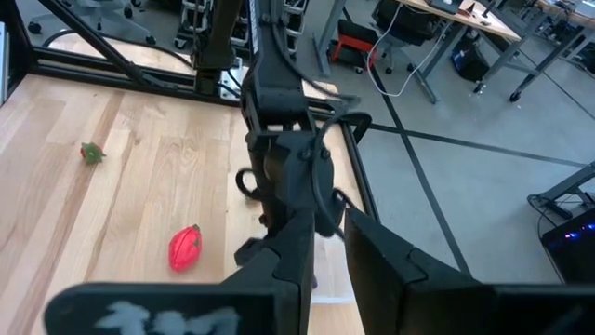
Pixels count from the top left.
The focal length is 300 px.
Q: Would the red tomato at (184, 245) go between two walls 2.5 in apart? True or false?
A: true
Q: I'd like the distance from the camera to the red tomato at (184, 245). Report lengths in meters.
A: 0.459 m
